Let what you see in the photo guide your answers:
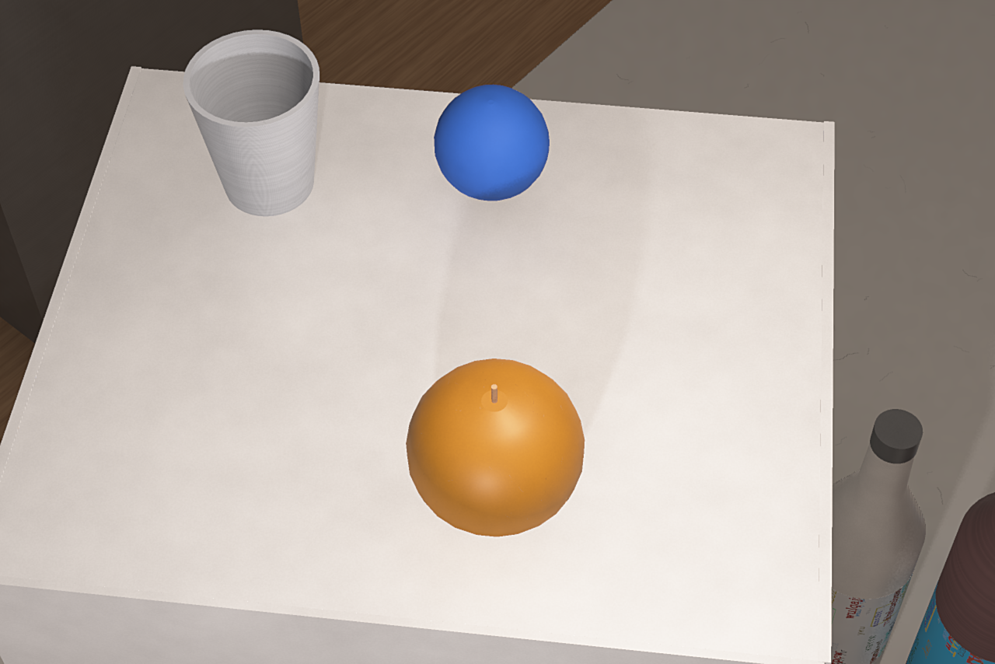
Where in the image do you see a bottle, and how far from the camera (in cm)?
[874,540], 114.5 cm

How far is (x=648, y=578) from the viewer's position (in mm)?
758

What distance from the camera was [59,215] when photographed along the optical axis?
2341mm

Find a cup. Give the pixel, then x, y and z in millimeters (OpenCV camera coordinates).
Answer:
[254, 92], at (-122, -121, 880)

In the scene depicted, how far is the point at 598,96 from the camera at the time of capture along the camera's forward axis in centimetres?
168.3

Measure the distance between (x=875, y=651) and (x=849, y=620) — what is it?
65mm

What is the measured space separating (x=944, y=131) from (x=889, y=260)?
17.3 centimetres

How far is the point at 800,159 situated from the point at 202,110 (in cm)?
30.6

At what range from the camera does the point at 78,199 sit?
2.354 metres

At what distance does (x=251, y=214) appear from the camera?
0.884 m

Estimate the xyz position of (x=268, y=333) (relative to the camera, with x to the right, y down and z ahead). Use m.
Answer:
(-0.110, 0.001, 0.840)

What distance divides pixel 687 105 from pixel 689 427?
912 millimetres

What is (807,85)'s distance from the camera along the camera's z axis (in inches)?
66.48

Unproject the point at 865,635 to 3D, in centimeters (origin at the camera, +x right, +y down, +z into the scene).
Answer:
(25.9, 21.4, 123.2)

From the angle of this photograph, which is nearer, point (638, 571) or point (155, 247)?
point (638, 571)

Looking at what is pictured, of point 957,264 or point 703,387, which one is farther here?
point 957,264

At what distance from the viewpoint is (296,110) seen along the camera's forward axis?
824 millimetres

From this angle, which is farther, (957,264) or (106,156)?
(957,264)

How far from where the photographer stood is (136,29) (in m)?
2.267
